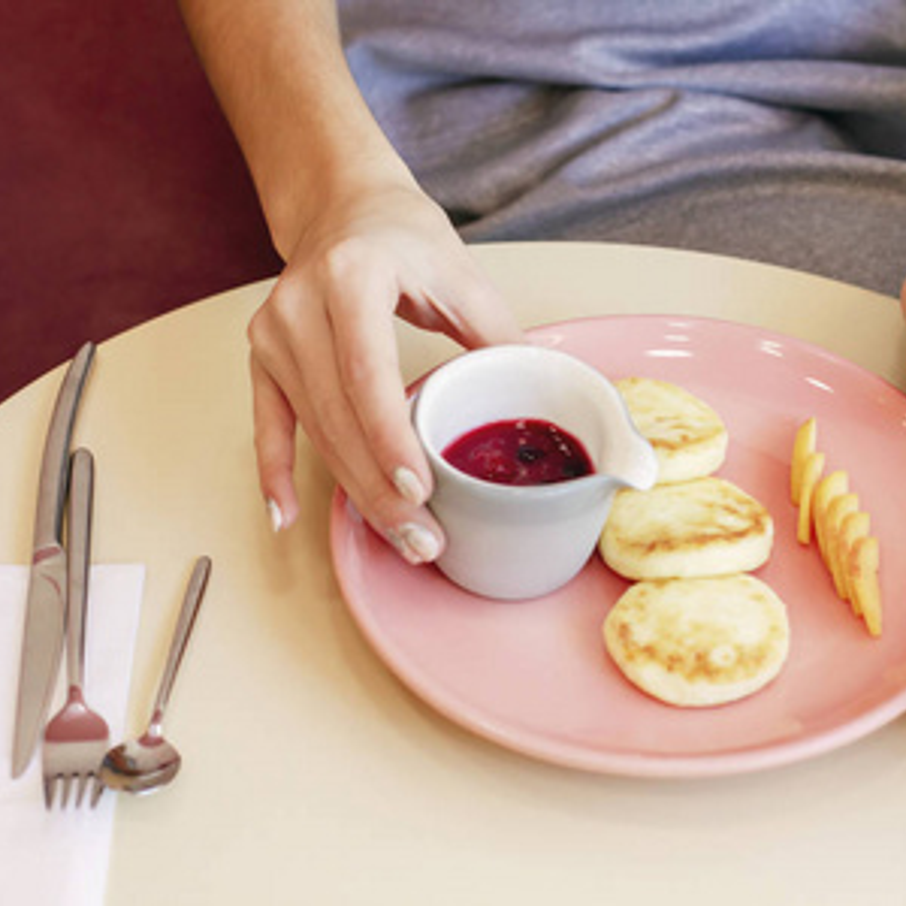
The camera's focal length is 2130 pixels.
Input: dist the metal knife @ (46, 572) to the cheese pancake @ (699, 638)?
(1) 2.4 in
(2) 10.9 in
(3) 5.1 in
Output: (2)
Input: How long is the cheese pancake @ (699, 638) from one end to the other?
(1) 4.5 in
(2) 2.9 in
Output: (2)
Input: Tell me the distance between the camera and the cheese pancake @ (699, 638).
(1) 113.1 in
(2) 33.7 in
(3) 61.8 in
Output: (2)
